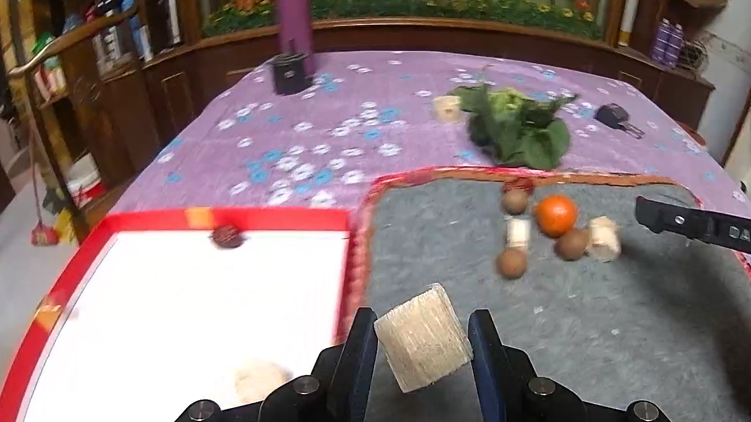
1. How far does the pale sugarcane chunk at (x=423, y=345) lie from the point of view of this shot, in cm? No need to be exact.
10 cm.
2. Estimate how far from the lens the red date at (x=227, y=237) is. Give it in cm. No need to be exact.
25 cm.
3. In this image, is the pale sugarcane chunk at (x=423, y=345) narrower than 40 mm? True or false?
True.
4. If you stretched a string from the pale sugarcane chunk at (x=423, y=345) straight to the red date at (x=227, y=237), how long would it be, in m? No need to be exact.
0.22 m.
